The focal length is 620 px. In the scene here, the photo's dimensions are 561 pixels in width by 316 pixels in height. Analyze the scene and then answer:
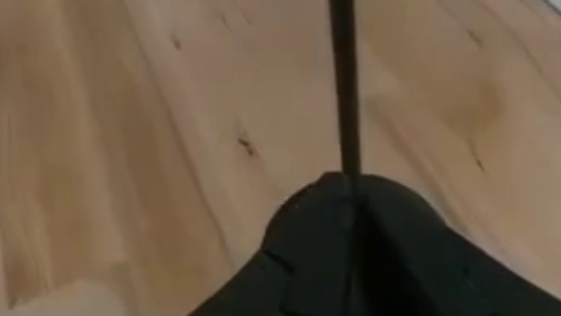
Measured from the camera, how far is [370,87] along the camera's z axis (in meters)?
0.269

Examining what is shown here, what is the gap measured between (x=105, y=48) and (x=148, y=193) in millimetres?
94

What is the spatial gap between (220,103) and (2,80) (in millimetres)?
111

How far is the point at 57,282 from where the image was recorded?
0.229 m

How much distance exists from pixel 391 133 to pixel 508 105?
5.2cm

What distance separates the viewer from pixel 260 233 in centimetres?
23.2

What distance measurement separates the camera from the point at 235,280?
6.9 centimetres

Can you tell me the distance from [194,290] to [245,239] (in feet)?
0.084

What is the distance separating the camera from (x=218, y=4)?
12.39 inches

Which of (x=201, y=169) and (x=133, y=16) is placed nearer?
(x=201, y=169)

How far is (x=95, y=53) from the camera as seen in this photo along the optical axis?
0.302m

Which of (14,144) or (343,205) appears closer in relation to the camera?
(343,205)

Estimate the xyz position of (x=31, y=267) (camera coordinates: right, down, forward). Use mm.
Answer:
(-91, 40, 234)

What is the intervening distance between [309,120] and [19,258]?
0.124 meters

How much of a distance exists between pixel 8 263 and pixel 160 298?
0.062m

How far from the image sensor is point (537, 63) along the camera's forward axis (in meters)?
0.268

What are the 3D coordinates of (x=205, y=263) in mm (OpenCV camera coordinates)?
(-27, 37, 227)

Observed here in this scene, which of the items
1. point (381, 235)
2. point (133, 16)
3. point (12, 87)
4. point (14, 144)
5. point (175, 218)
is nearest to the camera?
point (381, 235)

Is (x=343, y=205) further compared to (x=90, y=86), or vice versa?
(x=90, y=86)

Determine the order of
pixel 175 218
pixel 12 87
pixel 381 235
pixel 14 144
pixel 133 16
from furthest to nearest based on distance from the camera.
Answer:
pixel 133 16, pixel 12 87, pixel 14 144, pixel 175 218, pixel 381 235

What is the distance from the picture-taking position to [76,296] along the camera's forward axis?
8.86 inches

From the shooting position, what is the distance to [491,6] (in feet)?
0.963

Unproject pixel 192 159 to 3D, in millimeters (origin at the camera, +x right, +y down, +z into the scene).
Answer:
(-36, 0, 256)
